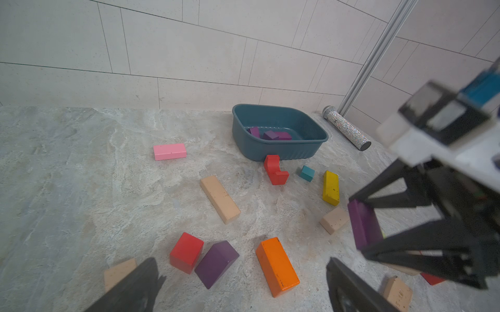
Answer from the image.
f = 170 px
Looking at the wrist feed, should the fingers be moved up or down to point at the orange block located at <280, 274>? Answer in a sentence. Going by the hand-eye camera, the hand must shift toward the orange block located at <280, 274> down.
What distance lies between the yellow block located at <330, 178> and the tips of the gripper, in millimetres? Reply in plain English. Straight-line range from the fingertips to the yellow block located at <330, 178>: 369 millimetres.
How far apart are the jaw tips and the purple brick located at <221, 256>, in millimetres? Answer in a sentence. The distance separating the purple brick located at <221, 256> from the fingertips is 139 millimetres.
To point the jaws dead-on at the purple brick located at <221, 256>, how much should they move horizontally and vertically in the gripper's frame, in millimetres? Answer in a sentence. Aligning the claw with the purple brick located at <221, 256> in the end effector's frame takes 29 millimetres to the left and 110 millimetres down.
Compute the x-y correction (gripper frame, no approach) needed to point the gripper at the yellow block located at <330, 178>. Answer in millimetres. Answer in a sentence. To center the yellow block located at <330, 178> on the tool axis, the gripper moves 199 millimetres to the right and 131 millimetres down.
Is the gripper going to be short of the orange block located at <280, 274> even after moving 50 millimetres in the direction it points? Yes.
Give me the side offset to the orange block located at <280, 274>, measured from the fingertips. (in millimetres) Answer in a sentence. With respect to the gripper tips, the lateral displacement of the orange block located at <280, 274> is 44 millimetres to the right.
